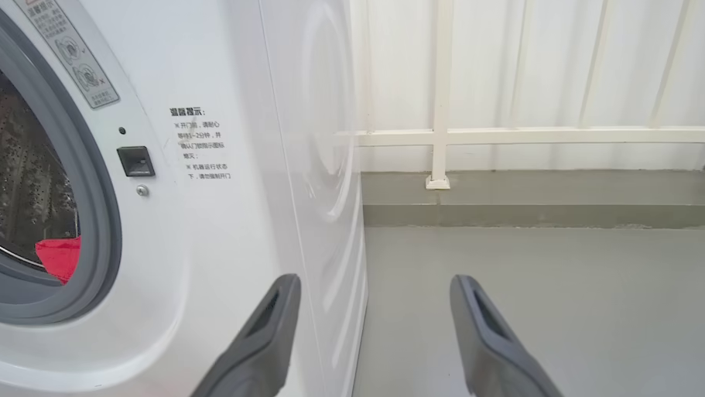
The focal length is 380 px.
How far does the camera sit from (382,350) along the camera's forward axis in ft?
2.26

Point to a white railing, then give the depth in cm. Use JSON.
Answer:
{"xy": [564, 135], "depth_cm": 110.9}

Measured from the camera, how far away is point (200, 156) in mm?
250

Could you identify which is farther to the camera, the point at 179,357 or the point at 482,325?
the point at 179,357

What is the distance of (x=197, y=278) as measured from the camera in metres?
0.29

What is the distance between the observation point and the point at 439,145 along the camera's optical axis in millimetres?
1163

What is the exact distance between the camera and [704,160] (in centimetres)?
120.2

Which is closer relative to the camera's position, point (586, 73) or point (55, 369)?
point (55, 369)

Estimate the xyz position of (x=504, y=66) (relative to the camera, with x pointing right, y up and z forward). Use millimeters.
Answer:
(443, 382, 1163)

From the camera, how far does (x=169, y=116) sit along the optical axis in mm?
242

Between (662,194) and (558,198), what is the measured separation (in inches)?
11.85

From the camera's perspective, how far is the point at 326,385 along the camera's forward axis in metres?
0.41

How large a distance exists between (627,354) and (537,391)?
0.77 m

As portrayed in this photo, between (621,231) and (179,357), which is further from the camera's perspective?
(621,231)

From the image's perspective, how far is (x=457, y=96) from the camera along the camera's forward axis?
1211 mm

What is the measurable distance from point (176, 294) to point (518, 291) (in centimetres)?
74.0

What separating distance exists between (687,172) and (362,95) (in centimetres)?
107.3

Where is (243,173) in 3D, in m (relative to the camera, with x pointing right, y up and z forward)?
(-0.070, 0.015, 0.252)
